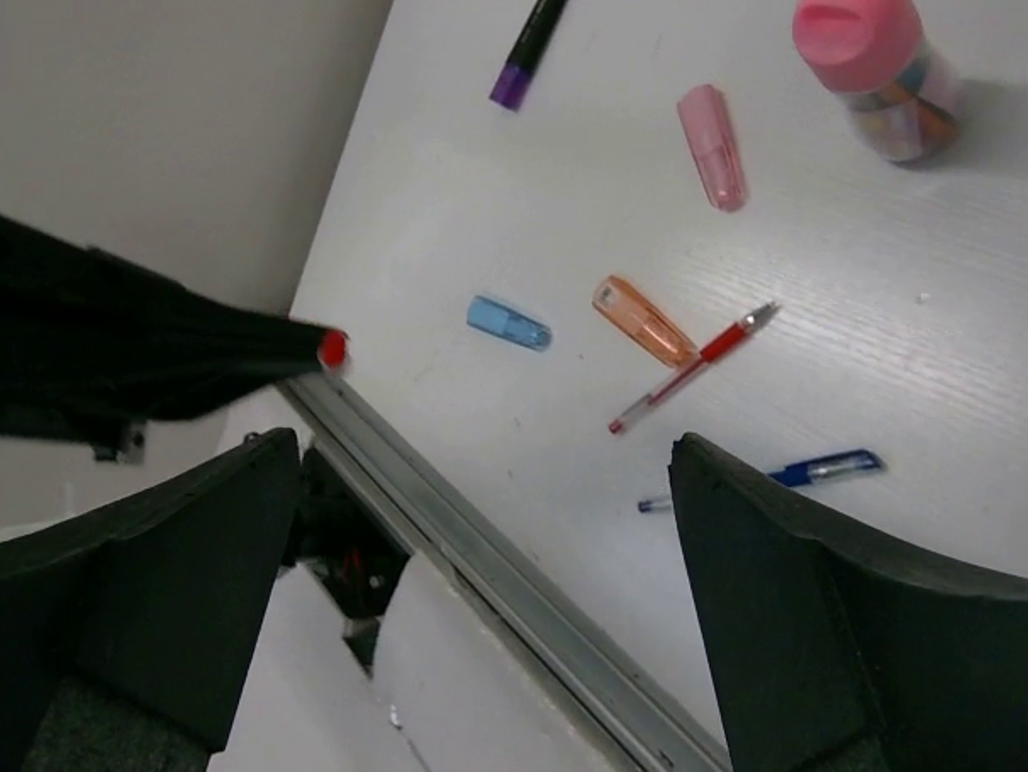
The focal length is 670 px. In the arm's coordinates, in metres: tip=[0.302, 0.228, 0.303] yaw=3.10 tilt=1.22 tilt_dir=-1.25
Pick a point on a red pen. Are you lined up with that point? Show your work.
Red pen: at (755, 321)
Where the gripper would land if it went straight down: (868, 474)
Offset right in the picture ~ -0.054 m
Offset up in the picture ~ 0.093 m
Picture right, in the arm's axes = (cos(yaw), sin(yaw)) = (cos(3.10), sin(3.10)) = (-0.999, 0.042)
Picture up, in the arm's axes = (-sin(yaw), cos(yaw)) = (-0.042, -0.999)
Move = offset right * picture right + offset up * picture up = -0.054 * (-0.999, 0.042) + 0.093 * (-0.042, -0.999) = (0.050, -0.095) m
Target = tip + move = (0.302, 0.228) + (0.050, -0.095) = (0.352, 0.133) m
Distance to move = sqrt(0.050**2 + (-0.095)**2) = 0.107 m
Lined up (within 0.02 m)? 0.107 >= 0.02, so no
